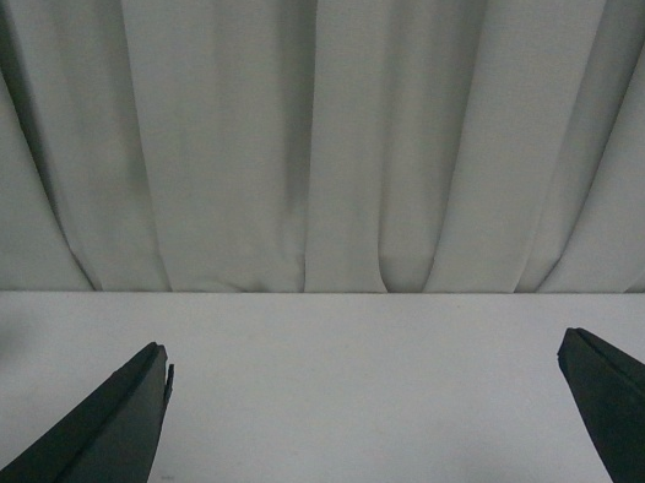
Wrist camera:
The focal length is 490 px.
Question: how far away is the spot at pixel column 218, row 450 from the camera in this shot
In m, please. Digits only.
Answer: 0.358

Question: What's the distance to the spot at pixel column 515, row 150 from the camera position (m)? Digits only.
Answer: 0.389

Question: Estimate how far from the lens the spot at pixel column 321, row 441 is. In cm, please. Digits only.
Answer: 36.7

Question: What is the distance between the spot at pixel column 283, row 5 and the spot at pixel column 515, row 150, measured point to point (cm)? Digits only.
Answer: 20.9

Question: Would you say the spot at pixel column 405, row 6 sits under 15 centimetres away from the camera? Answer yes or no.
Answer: No

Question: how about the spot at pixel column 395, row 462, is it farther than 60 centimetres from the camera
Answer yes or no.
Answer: No

